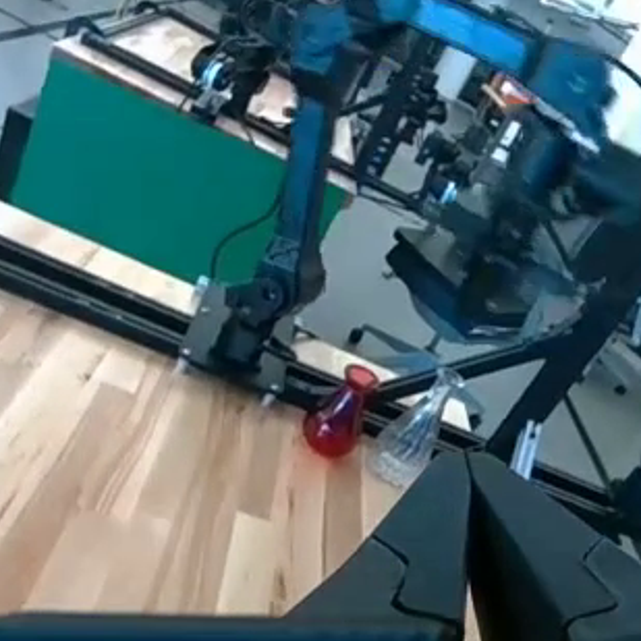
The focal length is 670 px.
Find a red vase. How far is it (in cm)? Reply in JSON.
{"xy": [330, 426], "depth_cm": 76.6}
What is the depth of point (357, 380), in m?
0.759
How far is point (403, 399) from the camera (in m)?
0.903
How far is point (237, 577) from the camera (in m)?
0.577
